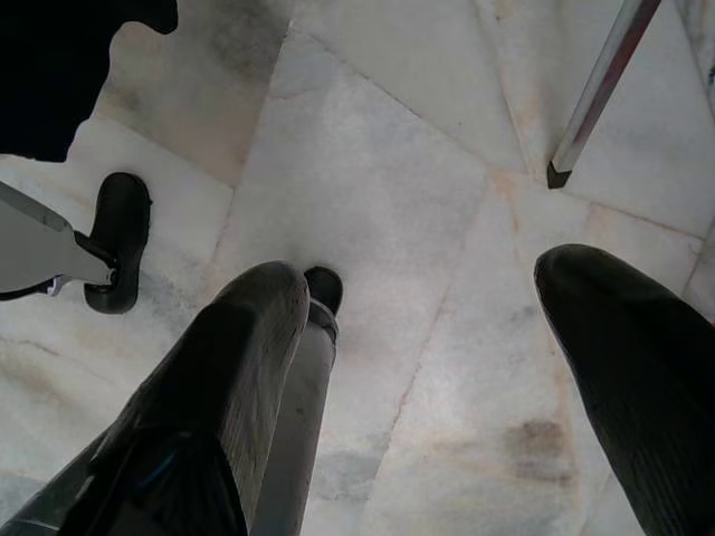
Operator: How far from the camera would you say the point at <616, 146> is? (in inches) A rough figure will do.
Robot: 24
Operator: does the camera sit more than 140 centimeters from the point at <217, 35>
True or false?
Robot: false
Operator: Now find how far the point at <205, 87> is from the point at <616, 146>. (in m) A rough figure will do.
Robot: 0.56
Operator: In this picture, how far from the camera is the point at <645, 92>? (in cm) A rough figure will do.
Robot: 61
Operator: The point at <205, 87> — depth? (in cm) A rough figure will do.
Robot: 61
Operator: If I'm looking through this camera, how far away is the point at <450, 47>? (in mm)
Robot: 601
